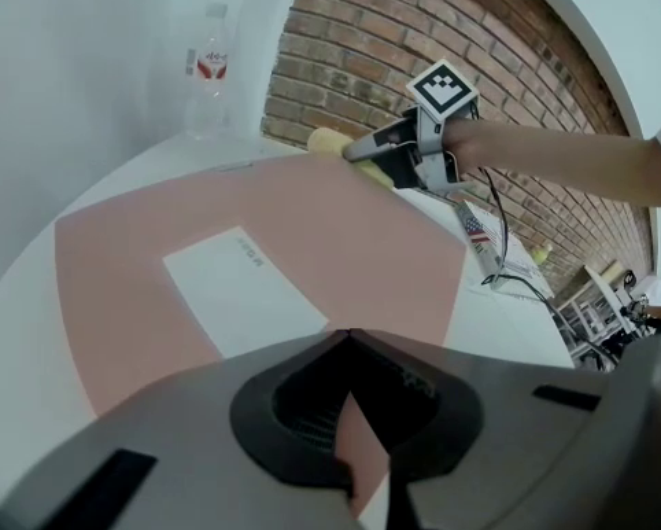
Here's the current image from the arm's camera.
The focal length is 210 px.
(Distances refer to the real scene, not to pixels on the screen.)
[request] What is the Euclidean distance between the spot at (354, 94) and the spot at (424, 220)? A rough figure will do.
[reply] 46 cm
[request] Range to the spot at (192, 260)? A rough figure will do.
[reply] 11 cm
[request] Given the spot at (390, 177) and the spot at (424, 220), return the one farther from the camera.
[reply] the spot at (390, 177)
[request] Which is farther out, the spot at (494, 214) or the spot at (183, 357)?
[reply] the spot at (494, 214)
